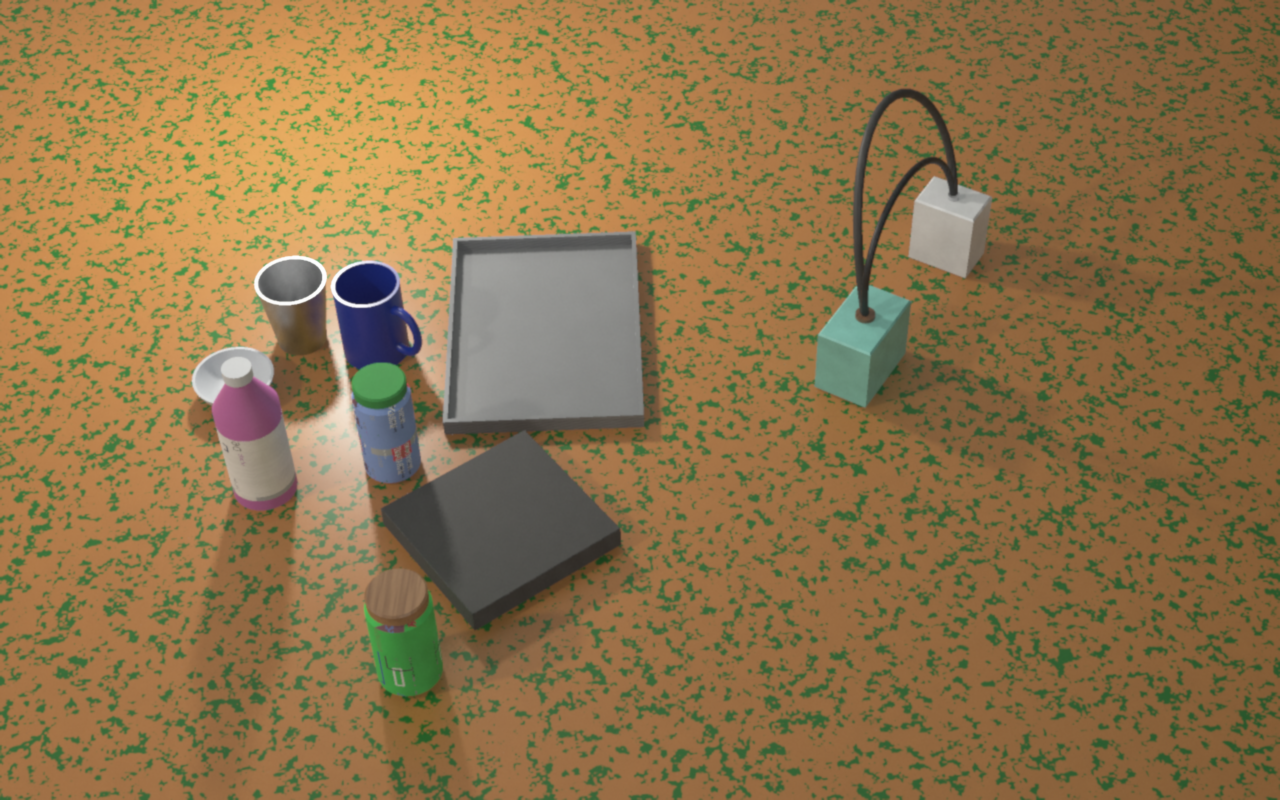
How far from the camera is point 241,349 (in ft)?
6.885

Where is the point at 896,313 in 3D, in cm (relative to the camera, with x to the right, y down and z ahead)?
(27.9, -9.4, 203.7)

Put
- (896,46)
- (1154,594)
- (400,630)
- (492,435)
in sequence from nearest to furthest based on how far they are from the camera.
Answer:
(400,630), (1154,594), (492,435), (896,46)

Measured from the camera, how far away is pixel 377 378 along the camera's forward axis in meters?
1.920

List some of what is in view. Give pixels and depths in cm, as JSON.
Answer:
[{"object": "jar", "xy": [403, 632], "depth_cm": 172.5}]

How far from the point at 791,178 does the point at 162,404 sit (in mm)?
810

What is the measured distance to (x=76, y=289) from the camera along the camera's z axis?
221.6 centimetres

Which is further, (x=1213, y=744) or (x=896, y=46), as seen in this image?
(x=896, y=46)

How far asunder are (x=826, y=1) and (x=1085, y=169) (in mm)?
476

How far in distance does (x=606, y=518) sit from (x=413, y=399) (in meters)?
0.296

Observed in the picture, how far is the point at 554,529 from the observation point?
1910 mm

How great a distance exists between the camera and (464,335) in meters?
2.143

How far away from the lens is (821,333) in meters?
2.018

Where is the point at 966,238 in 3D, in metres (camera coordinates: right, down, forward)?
(0.375, -0.185, 2.153)

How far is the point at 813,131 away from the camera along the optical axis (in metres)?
2.394

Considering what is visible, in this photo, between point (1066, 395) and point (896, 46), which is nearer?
point (1066, 395)

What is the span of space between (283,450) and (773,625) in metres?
0.535

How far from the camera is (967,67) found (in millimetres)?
2481
